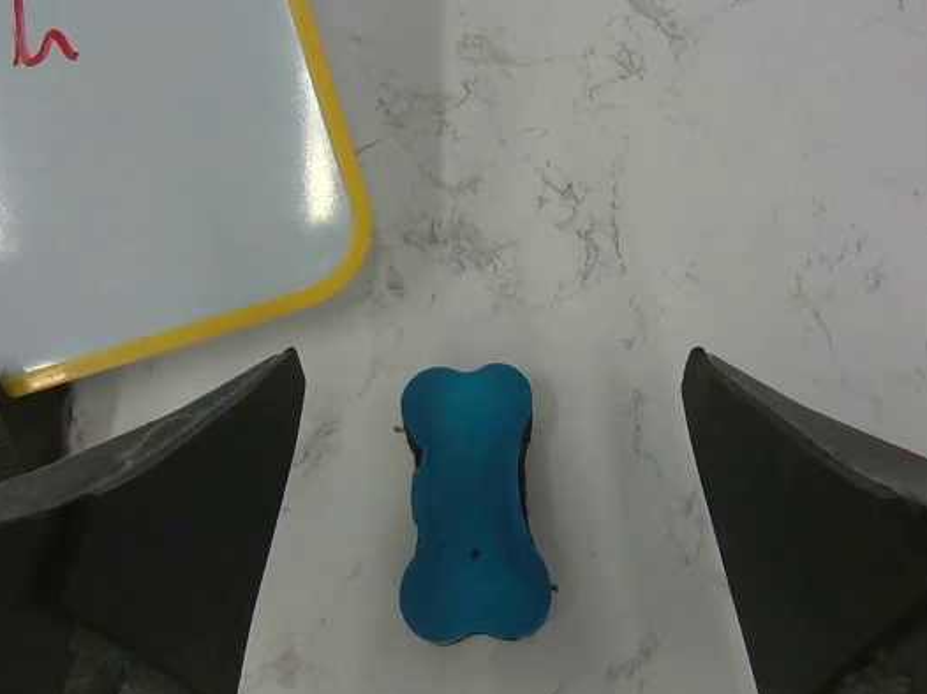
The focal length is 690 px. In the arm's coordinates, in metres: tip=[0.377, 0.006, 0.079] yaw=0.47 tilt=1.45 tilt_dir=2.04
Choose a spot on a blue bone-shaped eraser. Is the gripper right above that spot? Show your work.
Blue bone-shaped eraser: pixel (467, 501)
Going straight down, the gripper lands at: (492, 452)
Offset right in the picture ≈ -0.007 m
Offset up in the picture ≈ -0.013 m
Picture right, in the arm's axes = (cos(yaw), sin(yaw)) = (cos(0.47), sin(0.47)) = (0.892, 0.453)
Picture up, in the arm's axes = (-sin(yaw), cos(yaw)) = (-0.453, 0.892)
Move = offset right * picture right + offset up * picture up = -0.007 * (0.892, 0.453) + (-0.013) * (-0.453, 0.892) = (0.000, -0.015) m
New position = tip + move = (0.377, 0.006) + (0.000, -0.015) = (0.377, -0.009) m
Distance to move = sqrt(0.000^2 + (-0.015)^2) = 0.015 m
Lined up (within 0.02 m)? 0.015 < 0.02, so yes
